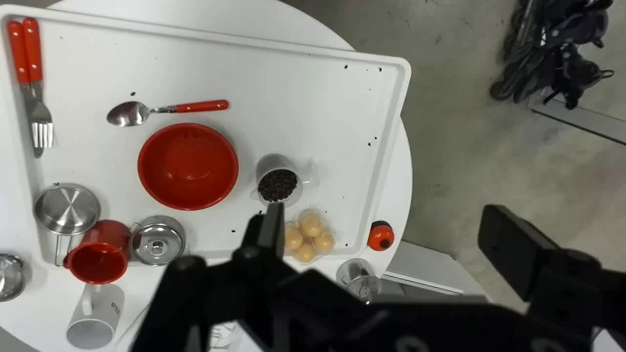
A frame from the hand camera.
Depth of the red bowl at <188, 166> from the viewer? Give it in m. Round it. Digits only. 0.65
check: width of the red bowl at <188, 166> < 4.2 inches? No
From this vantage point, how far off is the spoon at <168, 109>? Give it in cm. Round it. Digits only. 61
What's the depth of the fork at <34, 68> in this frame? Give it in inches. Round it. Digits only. 21
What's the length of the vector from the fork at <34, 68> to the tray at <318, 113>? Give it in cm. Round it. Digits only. 45
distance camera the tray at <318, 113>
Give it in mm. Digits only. 678
